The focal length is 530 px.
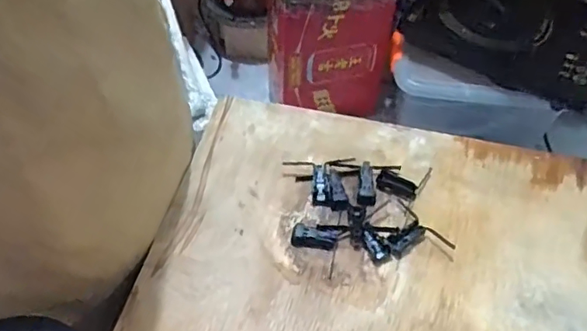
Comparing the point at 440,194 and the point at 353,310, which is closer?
the point at 353,310

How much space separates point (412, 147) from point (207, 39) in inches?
28.16

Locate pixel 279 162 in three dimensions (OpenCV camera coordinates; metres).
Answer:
(-0.017, -0.003, 0.642)

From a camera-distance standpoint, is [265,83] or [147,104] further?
[265,83]

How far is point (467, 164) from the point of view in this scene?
2.117 feet

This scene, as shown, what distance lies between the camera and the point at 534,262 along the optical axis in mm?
566

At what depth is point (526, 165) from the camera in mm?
647

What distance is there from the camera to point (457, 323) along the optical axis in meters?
0.523

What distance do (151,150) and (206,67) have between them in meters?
0.717

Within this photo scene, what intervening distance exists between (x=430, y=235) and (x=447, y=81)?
1.377 feet

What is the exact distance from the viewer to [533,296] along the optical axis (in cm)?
54.0

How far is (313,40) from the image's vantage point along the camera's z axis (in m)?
0.918

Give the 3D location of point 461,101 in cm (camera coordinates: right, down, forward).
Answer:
(28.9, -11.0, 91.9)

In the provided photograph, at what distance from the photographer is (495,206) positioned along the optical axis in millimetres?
610

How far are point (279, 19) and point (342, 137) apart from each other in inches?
12.52

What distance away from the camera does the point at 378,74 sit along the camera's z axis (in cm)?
104.6

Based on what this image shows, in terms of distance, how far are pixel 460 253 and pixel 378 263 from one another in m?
0.088

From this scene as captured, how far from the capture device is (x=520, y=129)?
41.51 inches

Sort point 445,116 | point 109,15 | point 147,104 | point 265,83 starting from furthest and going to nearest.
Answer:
point 265,83 > point 445,116 > point 147,104 > point 109,15

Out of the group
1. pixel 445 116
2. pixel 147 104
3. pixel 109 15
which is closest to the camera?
pixel 109 15

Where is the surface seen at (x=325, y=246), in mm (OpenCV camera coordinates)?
(34, 86, 568)

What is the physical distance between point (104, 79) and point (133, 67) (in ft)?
0.193

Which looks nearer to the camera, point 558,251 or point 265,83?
point 558,251
